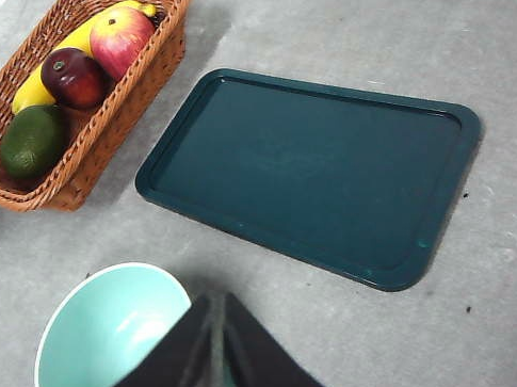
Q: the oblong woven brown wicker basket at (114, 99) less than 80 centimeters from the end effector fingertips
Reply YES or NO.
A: YES
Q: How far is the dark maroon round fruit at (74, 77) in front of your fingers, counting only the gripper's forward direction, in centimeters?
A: ~40 centimeters
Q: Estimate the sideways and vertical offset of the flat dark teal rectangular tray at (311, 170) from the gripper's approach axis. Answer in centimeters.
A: right 8 centimeters, then down 5 centimeters
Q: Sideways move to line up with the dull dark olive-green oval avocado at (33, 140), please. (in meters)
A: left 0.18 meters
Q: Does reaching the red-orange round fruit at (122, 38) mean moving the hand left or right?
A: left
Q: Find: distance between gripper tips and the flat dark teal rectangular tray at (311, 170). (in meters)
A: ~0.29 meters
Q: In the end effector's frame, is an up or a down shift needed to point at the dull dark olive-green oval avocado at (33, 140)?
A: down
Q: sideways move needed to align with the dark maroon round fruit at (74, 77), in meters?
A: left 0.14 meters
